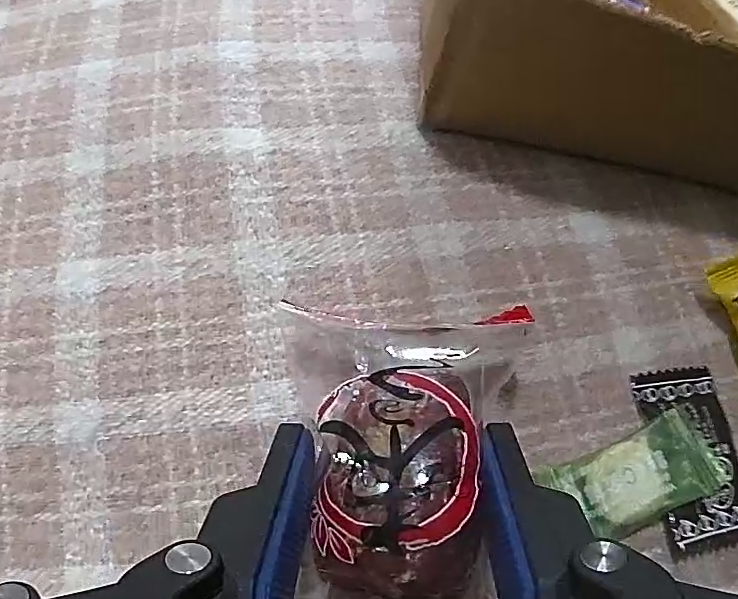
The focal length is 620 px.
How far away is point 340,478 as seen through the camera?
4.57 inches

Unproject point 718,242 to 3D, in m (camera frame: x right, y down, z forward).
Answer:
(0.115, -0.018, 0.180)

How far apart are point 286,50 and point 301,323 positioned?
0.317ft

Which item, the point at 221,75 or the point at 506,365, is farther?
the point at 221,75

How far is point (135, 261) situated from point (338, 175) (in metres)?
0.061

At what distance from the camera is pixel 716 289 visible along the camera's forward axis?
162 millimetres

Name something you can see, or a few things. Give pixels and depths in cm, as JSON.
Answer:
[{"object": "checked cloth", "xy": [8, 219], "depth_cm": 15.1}, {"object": "red date packet", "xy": [398, 489], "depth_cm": 11.3}]

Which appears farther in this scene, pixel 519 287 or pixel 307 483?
pixel 519 287

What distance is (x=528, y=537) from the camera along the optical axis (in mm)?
84

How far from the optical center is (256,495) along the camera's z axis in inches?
3.73

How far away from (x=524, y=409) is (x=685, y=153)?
9.9 cm

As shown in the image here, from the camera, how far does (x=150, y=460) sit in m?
0.130

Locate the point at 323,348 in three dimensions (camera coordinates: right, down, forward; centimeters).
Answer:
(-1.1, 1.2, 14.8)

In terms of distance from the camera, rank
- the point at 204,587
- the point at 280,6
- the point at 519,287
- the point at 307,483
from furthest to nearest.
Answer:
1. the point at 280,6
2. the point at 519,287
3. the point at 307,483
4. the point at 204,587

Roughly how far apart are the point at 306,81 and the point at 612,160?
101 millimetres

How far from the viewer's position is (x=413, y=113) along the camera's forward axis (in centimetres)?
18.4

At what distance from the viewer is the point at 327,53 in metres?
0.191

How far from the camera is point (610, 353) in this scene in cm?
15.7
